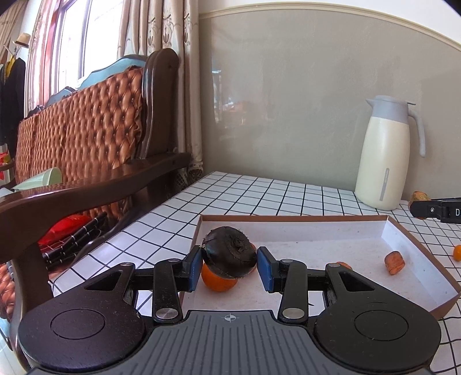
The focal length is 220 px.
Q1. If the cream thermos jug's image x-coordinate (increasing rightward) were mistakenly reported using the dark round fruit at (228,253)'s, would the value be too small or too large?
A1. Too small

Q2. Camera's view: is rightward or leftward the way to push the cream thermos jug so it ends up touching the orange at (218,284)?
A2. Leftward

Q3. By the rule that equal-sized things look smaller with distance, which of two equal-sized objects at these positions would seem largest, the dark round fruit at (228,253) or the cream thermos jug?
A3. The dark round fruit

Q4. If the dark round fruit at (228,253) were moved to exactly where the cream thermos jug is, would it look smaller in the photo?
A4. Yes

